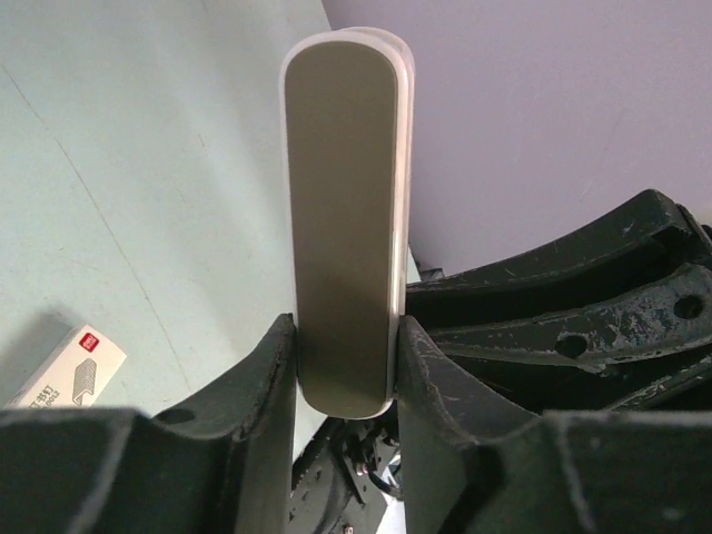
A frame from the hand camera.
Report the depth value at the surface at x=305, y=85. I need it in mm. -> 101 mm
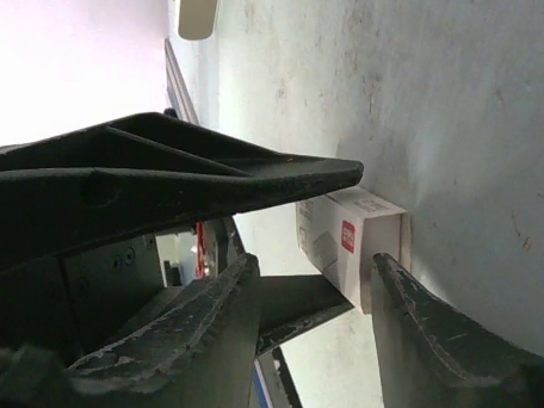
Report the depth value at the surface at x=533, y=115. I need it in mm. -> 96 mm
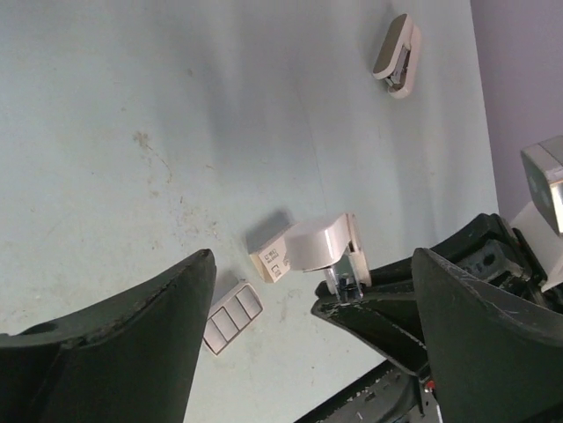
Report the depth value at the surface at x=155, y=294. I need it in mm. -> 100 mm
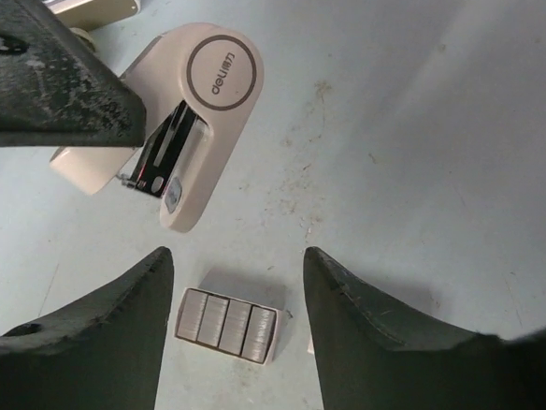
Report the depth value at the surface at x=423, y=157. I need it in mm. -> 227 mm
